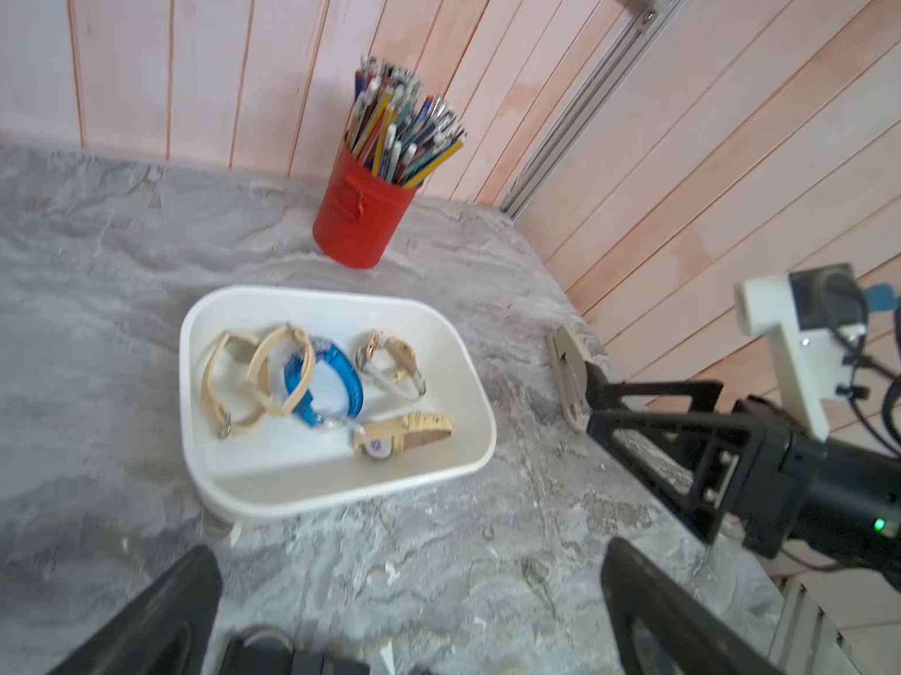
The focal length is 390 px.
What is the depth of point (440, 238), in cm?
60.6
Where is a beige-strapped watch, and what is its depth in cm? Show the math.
Location: (383, 437)
Opposite edges: (353, 446), (454, 422)
Size in the image = √((454 − 353)² + (446 − 422)²) = 104 px
Physical size ≈ 9.1 cm
Depth = focal length × physical size / size in the image = 390 × 9.1 / 104 = 34.1 cm
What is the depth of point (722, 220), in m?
0.576
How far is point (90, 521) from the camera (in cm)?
23.3
